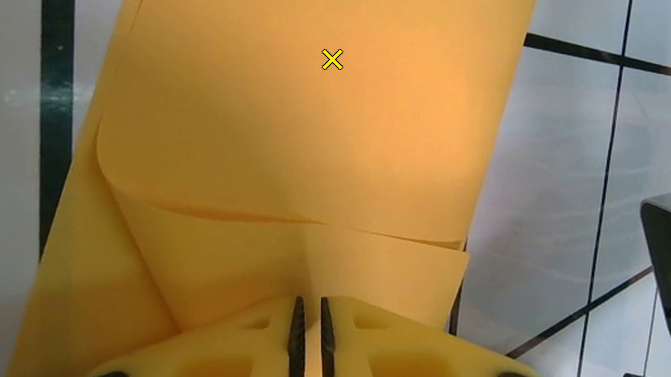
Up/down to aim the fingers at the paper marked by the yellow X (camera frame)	up
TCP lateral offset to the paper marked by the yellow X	right: 0.004 meters
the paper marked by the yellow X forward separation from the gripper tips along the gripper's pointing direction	0.022 meters
